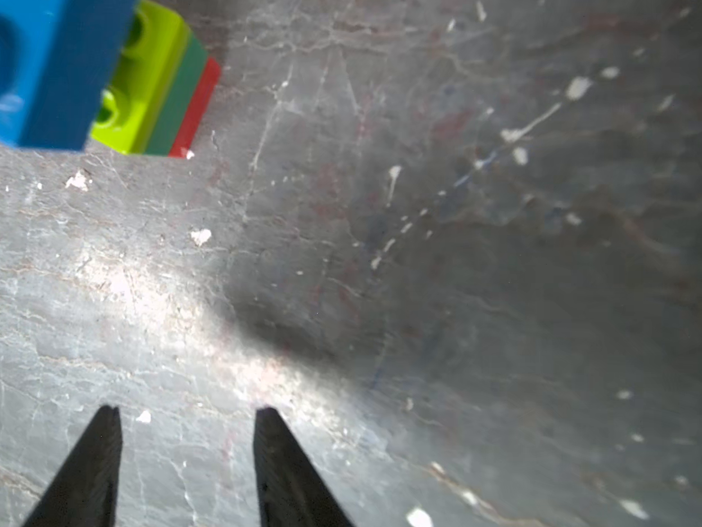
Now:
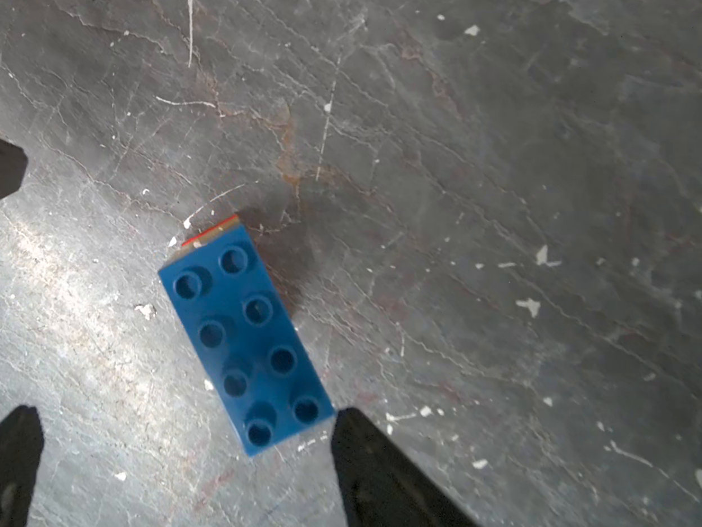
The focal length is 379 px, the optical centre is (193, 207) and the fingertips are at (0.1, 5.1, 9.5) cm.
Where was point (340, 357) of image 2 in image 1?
[374, 86]
